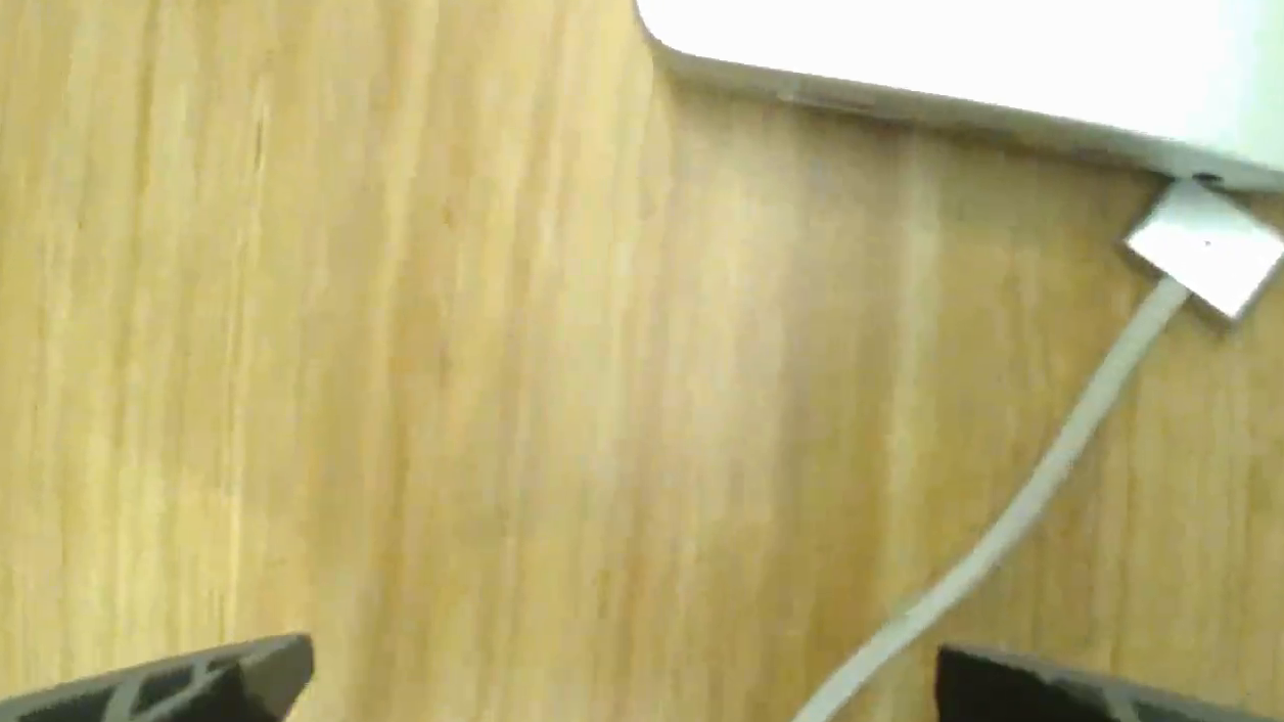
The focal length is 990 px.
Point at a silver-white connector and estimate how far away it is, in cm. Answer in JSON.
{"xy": [1197, 233], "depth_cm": 11.9}
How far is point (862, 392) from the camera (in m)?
0.131
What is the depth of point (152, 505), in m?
0.148
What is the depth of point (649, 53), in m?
0.137
